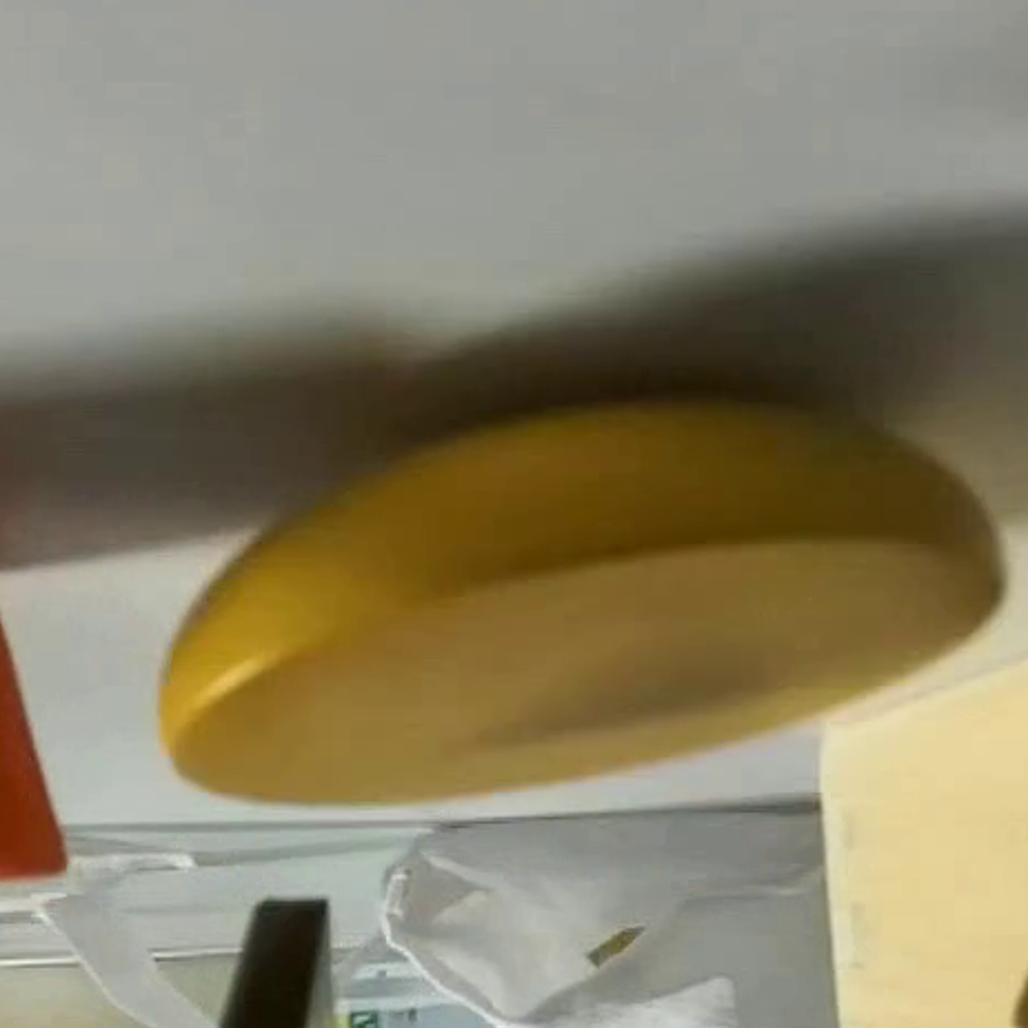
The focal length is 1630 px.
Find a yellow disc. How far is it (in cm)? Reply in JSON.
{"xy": [620, 580], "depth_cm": 11.5}
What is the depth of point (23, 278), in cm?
10.3
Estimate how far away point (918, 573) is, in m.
0.124
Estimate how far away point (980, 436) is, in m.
0.145
